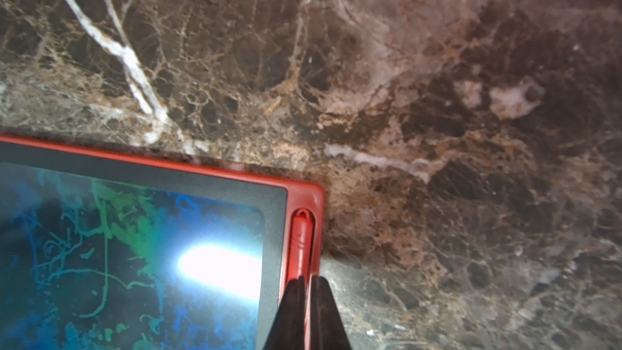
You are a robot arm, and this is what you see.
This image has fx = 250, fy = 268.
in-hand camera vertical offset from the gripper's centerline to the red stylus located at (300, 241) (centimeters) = up 0.9
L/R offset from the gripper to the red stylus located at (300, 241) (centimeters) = left 0.2
